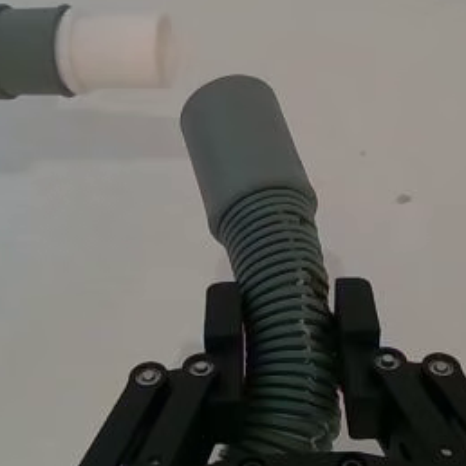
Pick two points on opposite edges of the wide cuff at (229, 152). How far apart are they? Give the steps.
Real size ≈ 2.6 cm
Edges: (191, 164), (290, 134)
Apparent size = sqrt((290 - 191)^2 + (164 - 134)^2) = 103 px
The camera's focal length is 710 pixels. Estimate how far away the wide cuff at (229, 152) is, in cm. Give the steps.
Distance = focal length * real size / apparent size = 710 * 2.6 / 103 = 17.9 cm
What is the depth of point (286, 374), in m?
0.154
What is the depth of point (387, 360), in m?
0.151
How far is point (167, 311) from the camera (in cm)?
24.5
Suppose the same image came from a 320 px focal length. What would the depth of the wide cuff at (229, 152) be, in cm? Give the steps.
Distance = focal length * real size / apparent size = 320 * 2.6 / 103 = 8.1 cm
